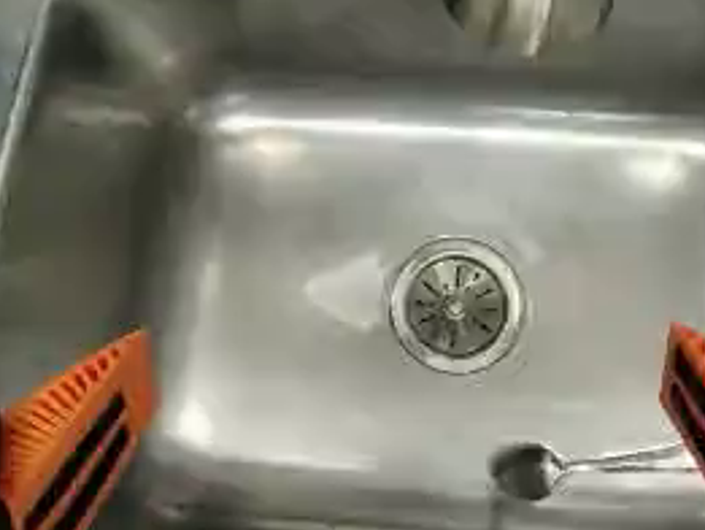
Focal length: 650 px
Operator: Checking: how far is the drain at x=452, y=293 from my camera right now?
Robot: 55.0 centimeters.
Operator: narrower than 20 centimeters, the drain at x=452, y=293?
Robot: Yes.
